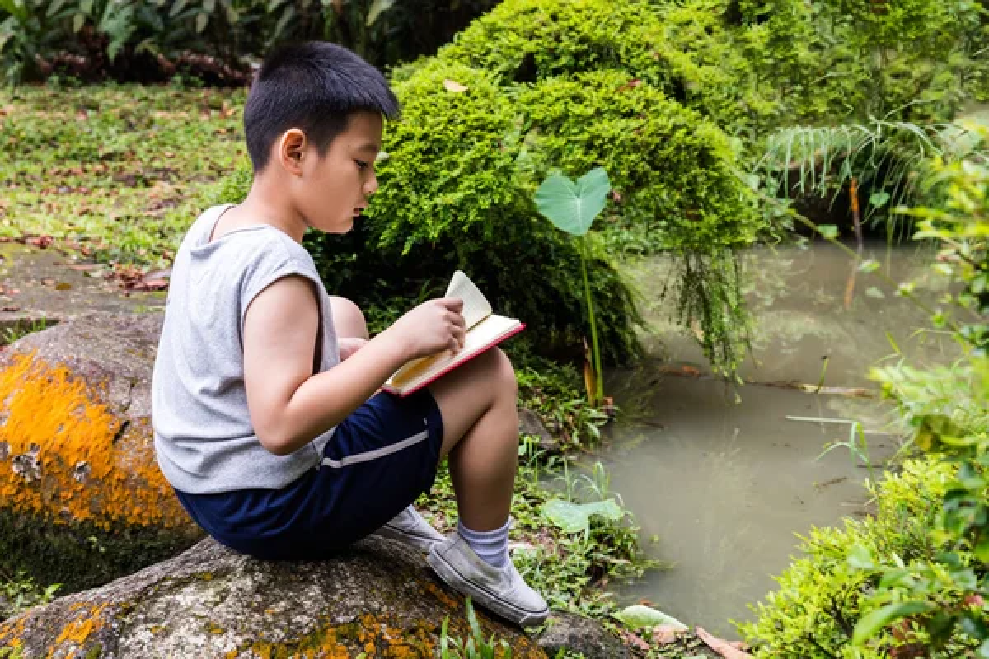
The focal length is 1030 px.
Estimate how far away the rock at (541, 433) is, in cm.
367.6
